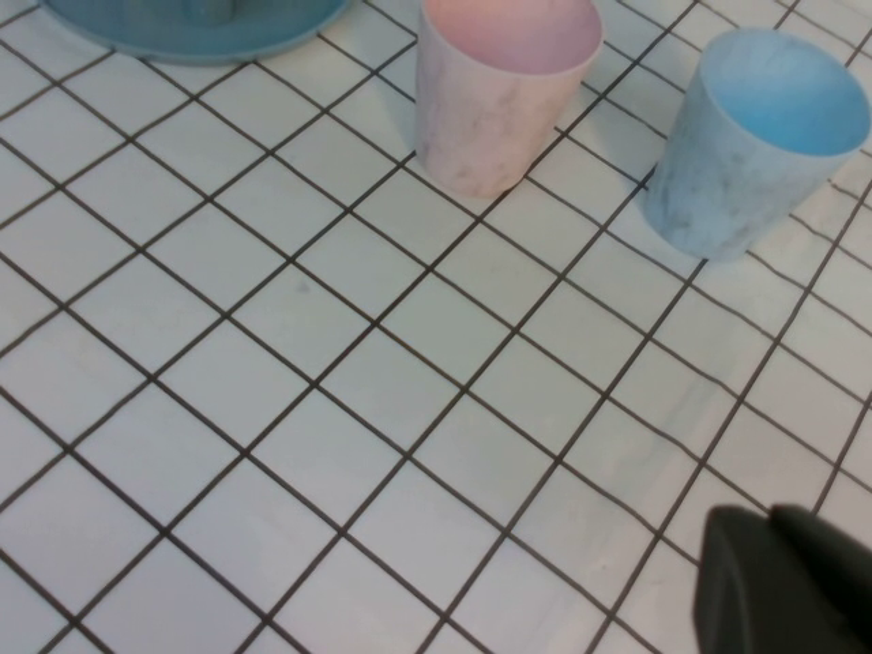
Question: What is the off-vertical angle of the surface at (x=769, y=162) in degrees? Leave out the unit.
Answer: 4

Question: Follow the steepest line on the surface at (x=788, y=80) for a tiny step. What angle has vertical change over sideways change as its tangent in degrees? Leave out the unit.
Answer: 76

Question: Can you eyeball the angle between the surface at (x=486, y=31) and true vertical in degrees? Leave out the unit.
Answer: 12

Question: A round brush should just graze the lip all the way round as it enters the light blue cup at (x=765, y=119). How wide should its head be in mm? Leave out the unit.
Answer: 74

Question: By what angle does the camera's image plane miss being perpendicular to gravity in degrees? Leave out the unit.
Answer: 33

